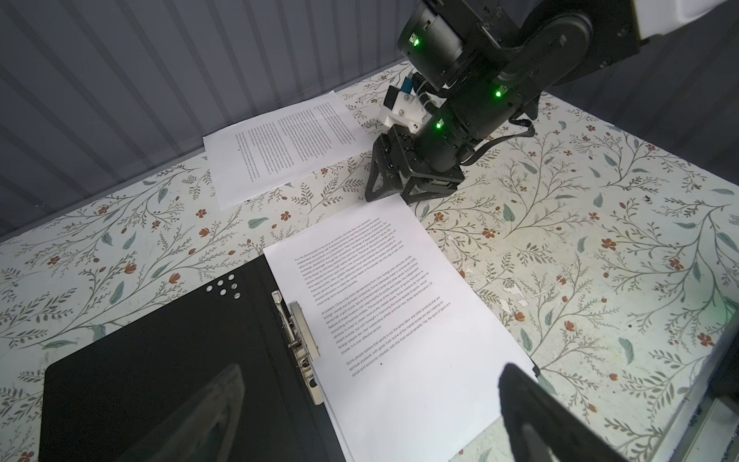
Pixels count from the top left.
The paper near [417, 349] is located 23.0 centimeters from the end effector's fingertips.
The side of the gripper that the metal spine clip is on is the left.
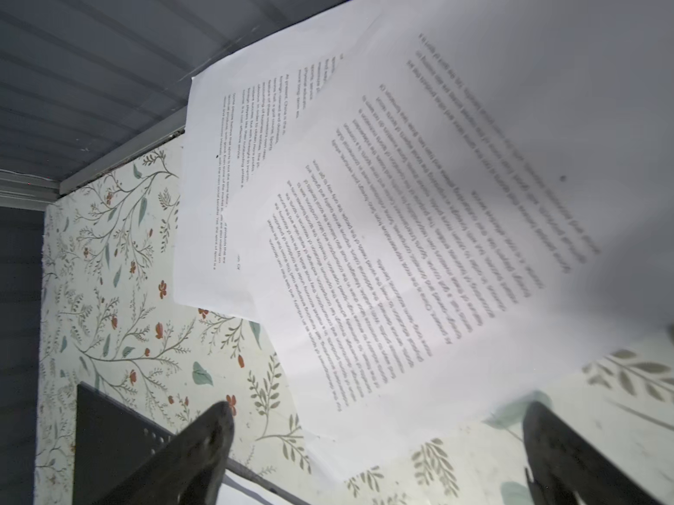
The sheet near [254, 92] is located 24.6 centimeters from the end effector's fingertips.
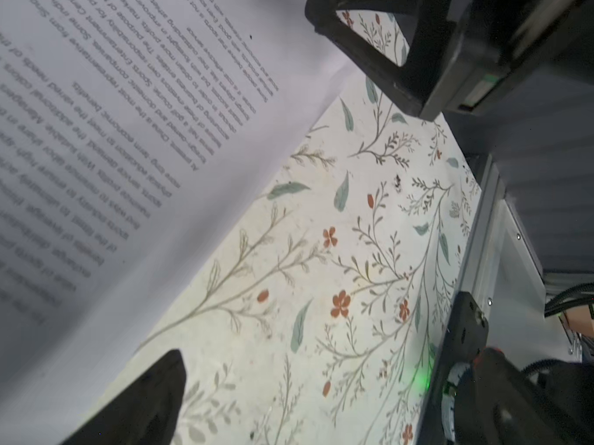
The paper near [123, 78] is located 15.0 centimeters from the end effector's fingertips.
